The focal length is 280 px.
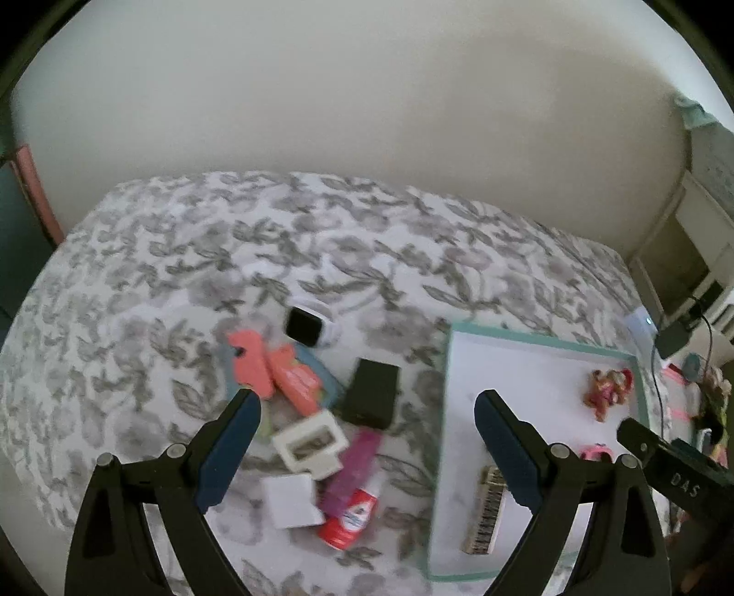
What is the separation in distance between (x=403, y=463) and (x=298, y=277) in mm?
227

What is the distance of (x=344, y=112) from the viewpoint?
1.285ft

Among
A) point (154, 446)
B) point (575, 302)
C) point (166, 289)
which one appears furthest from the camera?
point (575, 302)

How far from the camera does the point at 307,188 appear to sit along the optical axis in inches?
16.81

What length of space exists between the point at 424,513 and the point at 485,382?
0.14 m

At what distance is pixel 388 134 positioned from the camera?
16.30 inches

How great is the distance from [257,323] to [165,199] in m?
0.39

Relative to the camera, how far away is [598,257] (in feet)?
1.32

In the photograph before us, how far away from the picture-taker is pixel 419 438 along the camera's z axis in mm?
227

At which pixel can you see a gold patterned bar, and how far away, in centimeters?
(486, 509), 17.4 centimeters

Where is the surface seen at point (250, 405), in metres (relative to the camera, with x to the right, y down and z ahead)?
(-0.045, 0.035, 0.099)

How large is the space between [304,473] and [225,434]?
0.444ft

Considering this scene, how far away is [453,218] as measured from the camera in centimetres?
40.3

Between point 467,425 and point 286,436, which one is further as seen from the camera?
point 467,425

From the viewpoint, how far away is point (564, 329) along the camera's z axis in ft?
0.99

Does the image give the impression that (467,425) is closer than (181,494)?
No

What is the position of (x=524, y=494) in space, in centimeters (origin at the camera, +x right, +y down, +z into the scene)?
(4.9, 5.5, 6.3)

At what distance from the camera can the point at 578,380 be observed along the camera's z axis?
0.26m

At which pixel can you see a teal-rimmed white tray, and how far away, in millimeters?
[534,382], 257 millimeters
